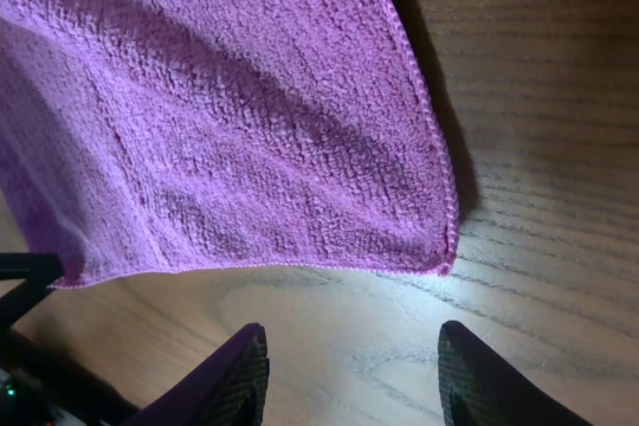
For the fingertips to be even with the cloth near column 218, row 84, the arm must advance 7.5 cm.
In the tool frame, the up-or-down offset from the tool line to the cloth is 5.5 cm up.
The lateral offset of the cloth from the gripper fingertips is 4.8 cm left.
